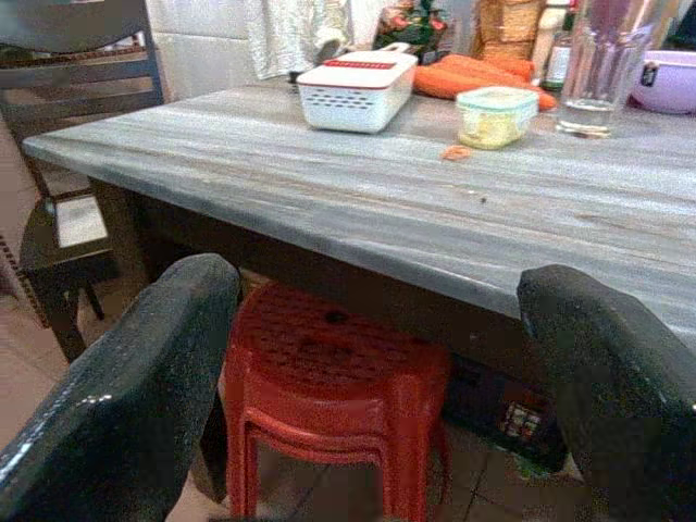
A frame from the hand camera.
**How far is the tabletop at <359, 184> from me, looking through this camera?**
about 35.6 cm

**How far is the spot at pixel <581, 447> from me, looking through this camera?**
about 7.7 cm

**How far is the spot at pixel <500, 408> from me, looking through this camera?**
about 90.6 cm

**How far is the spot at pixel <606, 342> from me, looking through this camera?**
about 7.0 cm

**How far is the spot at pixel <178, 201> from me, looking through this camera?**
about 36.8 cm

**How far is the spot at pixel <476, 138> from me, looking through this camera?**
about 42.5 cm

